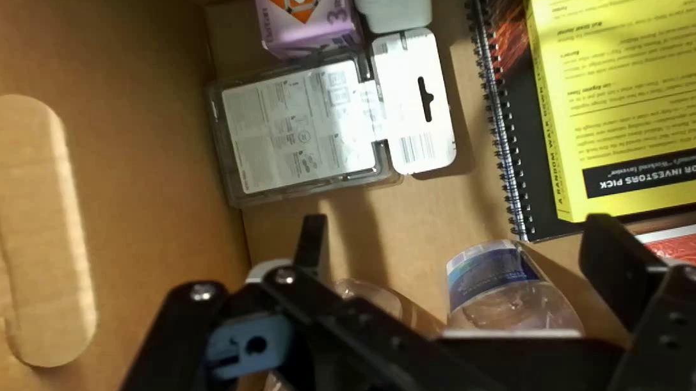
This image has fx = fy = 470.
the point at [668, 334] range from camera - 3.4 in.
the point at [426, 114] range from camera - 12.8 in.
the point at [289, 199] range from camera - 14.4 in.
